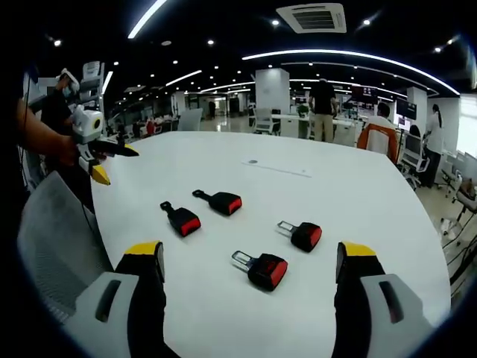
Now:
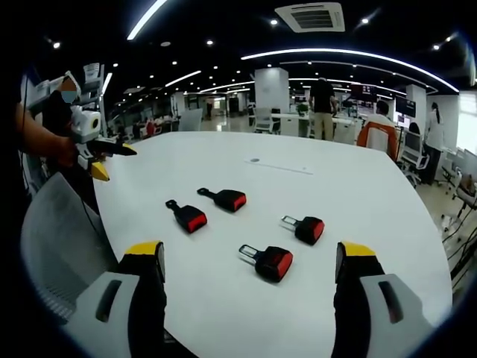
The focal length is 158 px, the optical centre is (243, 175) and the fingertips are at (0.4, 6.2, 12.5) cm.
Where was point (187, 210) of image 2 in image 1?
[181, 213]
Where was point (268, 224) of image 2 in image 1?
[264, 228]
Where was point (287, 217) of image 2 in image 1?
[283, 222]
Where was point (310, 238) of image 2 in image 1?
[307, 245]
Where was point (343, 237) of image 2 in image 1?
[343, 238]
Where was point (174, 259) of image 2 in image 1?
[167, 263]
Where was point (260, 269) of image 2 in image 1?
[253, 277]
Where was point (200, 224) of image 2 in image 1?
[193, 227]
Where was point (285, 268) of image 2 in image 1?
[278, 277]
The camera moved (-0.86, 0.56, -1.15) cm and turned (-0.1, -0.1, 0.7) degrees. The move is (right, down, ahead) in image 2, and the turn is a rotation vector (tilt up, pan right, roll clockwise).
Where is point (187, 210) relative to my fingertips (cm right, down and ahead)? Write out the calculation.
In image 1: (181, 213)
Lens distortion: small
Without the rotation = (181, 213) rotated by (0.1, 0.1, -0.7) degrees = (182, 213)
Shift in x = 182 - 187 = -5 px, too small to triangulate
Depth ≈ 33.2 cm
Right of the camera ≈ -12.5 cm
Down from the camera ≈ 7.9 cm
From the fingertips = (right, down, depth) - fingertips = (-12.5, 7.9, 33.2) - (0.4, 6.2, 12.5) = (-12.9, 1.7, 20.7) cm
Would the fingertips close on that exact spot? no
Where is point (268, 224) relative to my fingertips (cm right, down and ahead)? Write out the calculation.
In image 1: (264, 228)
Lens distortion: small
Without the rotation = (264, 228) rotated by (0.1, 0.1, -0.7) degrees = (265, 227)
Shift in x = 265 - 268 = -3 px, too small to triangulate
Depth ≈ 32.2 cm
Right of the camera ≈ 5.4 cm
Down from the camera ≈ 10.4 cm
From the fingertips = (right, down, depth) - fingertips = (5.4, 10.4, 32.2) - (0.4, 6.2, 12.5) = (5.0, 4.2, 19.7) cm
Would the fingertips close on that exact spot? no
